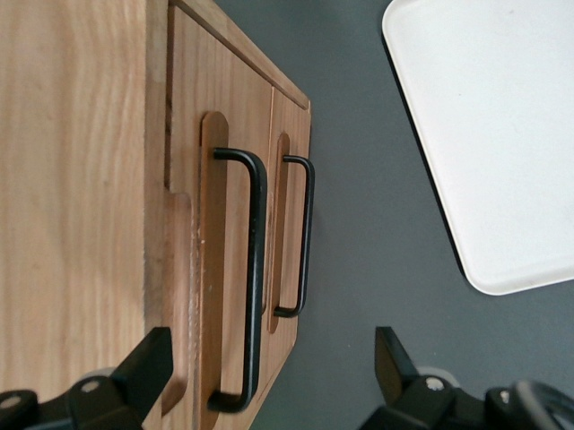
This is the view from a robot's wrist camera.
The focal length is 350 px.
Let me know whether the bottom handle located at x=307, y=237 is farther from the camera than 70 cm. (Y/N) N
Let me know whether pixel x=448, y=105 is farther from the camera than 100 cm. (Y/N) N
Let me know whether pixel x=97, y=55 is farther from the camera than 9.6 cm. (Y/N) Y
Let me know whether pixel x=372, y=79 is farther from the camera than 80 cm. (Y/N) N
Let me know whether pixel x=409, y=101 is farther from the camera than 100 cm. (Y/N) N
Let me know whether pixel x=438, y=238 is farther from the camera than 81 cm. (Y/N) N
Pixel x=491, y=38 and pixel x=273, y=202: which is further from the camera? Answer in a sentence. Pixel x=491, y=38 is the farther one.
